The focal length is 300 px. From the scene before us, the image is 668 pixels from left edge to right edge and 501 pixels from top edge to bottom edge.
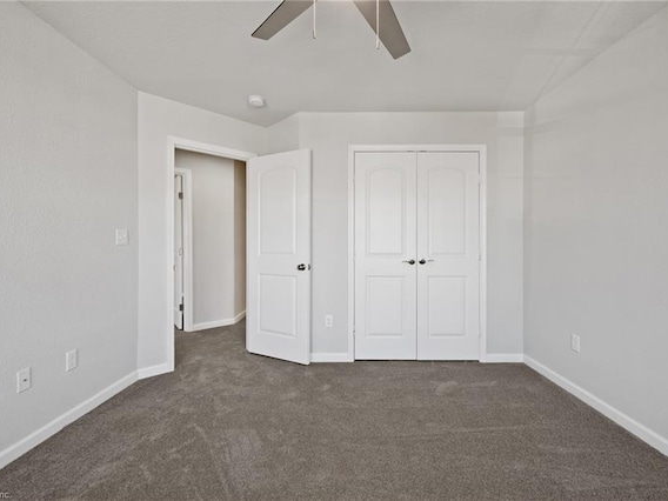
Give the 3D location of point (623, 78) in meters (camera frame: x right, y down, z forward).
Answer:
(1.81, -1.07, 1.82)

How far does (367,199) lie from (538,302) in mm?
1791

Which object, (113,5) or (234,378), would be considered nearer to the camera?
(113,5)

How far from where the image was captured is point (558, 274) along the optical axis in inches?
93.5

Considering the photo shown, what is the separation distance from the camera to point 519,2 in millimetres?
1564

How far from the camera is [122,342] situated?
2415 millimetres

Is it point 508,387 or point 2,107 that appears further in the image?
point 508,387

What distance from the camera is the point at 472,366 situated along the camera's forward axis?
8.94 feet

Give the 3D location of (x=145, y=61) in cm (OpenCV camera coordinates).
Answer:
(-129, -130, 214)

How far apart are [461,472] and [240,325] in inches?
128

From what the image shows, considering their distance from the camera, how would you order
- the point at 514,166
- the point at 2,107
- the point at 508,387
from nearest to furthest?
the point at 2,107, the point at 508,387, the point at 514,166

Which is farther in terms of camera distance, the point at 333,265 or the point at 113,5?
the point at 333,265

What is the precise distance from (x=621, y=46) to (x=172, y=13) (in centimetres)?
268

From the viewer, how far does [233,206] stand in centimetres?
424

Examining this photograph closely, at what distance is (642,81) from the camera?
1.71 m

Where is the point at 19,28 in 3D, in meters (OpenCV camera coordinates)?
(-1.68, -1.19, 1.69)

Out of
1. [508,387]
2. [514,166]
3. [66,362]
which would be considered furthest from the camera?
[514,166]

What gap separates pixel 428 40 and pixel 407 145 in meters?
1.07

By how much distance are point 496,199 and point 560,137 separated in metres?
0.68

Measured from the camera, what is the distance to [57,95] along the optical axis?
1909 mm

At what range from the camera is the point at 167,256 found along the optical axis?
2.69 metres

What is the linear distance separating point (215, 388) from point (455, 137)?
119 inches

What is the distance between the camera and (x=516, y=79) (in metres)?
2.27
